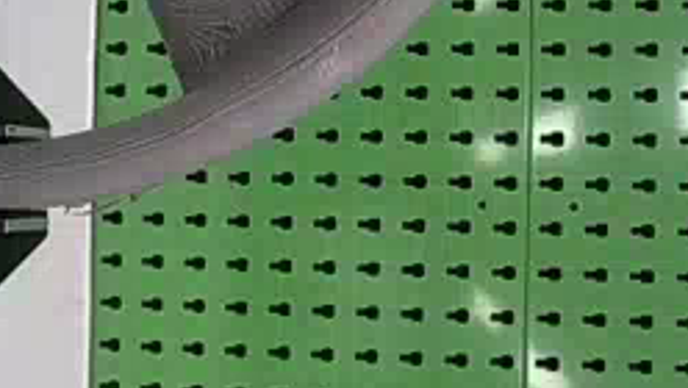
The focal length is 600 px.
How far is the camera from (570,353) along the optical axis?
68.5 cm

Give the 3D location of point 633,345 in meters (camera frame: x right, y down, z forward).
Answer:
(0.313, 0.164, 0.685)

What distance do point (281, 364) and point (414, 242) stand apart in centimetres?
20.5

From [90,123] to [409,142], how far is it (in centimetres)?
36.6

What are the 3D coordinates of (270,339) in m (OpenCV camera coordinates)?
(-0.085, 0.166, 0.683)

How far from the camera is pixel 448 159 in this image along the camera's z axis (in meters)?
0.681

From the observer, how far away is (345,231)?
681 millimetres

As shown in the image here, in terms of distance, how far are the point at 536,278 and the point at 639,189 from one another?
148 millimetres

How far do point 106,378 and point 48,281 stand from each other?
0.456ft

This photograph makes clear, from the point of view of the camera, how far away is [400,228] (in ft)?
2.235

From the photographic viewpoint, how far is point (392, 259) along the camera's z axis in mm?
682

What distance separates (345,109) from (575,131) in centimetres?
25.4

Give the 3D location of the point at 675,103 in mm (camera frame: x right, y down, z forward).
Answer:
(358, -99, 681)

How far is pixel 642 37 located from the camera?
680mm

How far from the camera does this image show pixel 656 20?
0.679 m

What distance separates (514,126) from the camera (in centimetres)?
68.0

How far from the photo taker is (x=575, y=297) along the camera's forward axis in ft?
2.243

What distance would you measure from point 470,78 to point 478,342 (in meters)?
0.293
